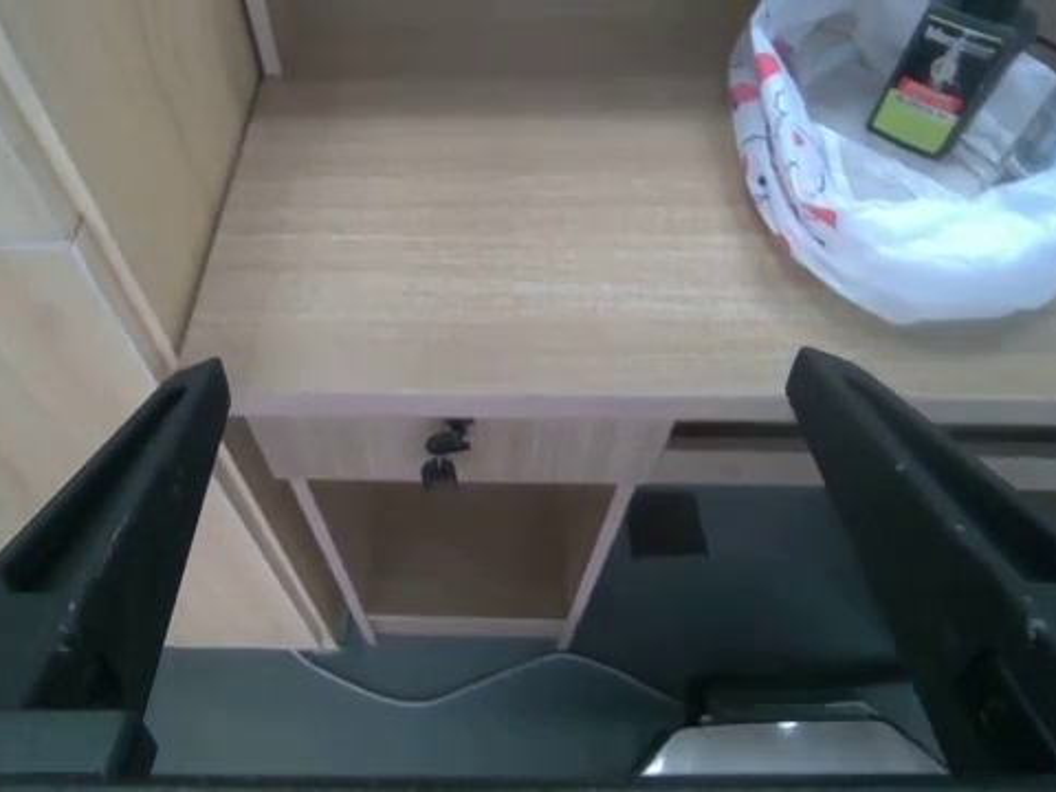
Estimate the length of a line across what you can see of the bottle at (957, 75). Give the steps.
Actual size: about 6.3 cm
Opposite edges: (910, 40), (986, 96)
Size in the image = sqrt((986 - 910)^2 + (96 - 40)^2) = 94 px
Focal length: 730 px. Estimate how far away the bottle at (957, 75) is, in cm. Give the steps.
Distance from the camera = focal length * actual size / size in the image = 730 * 6.3 / 94 = 48.9 cm
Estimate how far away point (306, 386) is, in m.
0.437
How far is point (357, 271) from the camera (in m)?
0.486
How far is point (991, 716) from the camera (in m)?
0.081
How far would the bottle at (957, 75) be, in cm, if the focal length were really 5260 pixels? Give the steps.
Distance from the camera = focal length * actual size / size in the image = 5260 * 6.3 / 94 = 352.5 cm
